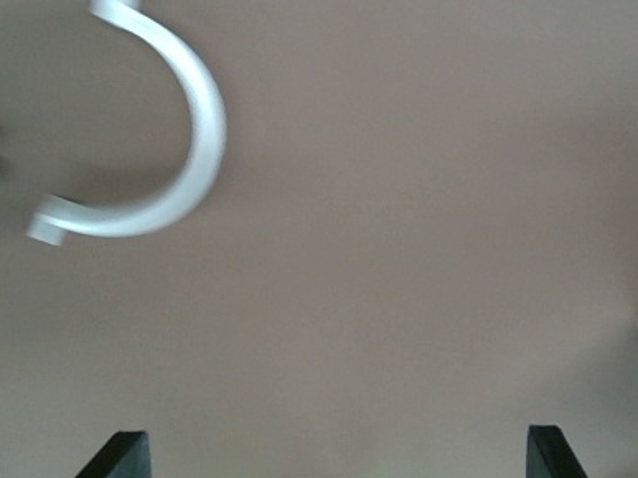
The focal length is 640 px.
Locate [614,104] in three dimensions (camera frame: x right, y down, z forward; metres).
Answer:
(0.223, -0.102, 0.459)

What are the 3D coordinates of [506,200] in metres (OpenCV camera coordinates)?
(0.149, -0.031, 0.495)

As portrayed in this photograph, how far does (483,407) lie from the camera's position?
600 millimetres

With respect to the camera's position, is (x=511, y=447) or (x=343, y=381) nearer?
(x=343, y=381)

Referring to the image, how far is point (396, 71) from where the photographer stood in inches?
17.40

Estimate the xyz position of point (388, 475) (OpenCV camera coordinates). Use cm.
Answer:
(6.9, 23.2, 63.7)

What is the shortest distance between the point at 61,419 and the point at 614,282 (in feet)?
1.616

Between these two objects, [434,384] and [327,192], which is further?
[434,384]

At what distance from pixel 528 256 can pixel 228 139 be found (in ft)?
0.855

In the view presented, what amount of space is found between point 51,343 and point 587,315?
45.4 cm

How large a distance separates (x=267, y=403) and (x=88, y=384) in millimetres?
151

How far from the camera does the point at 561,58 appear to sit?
0.441 m

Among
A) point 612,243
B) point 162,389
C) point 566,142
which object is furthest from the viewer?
point 162,389

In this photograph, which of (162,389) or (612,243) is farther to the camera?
(162,389)

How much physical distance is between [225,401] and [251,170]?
0.222 m

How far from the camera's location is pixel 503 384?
1.929ft

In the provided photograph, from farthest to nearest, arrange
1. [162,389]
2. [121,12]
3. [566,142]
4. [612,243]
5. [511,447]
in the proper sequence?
[511,447], [162,389], [612,243], [566,142], [121,12]

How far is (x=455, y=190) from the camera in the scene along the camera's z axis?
48.9 centimetres

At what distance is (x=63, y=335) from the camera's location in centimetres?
53.8

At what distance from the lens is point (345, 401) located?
23.13 inches

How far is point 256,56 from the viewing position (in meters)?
0.434

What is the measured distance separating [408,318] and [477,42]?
23.8 cm

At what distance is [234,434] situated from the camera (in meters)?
0.599
